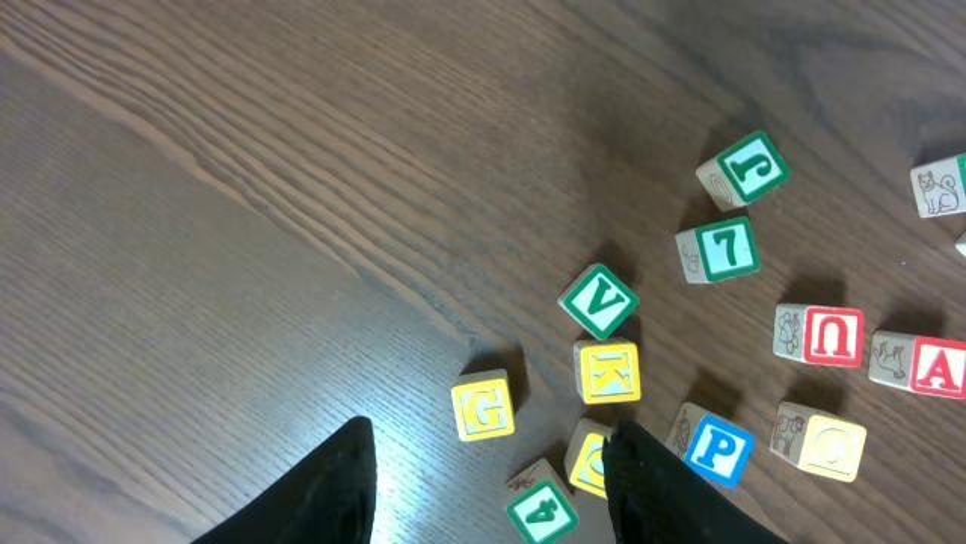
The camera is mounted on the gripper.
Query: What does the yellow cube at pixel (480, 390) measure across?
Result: around 30 millimeters
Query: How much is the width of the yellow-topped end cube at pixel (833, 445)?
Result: around 30 millimeters
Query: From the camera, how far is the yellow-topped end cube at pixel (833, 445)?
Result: around 252 millimeters
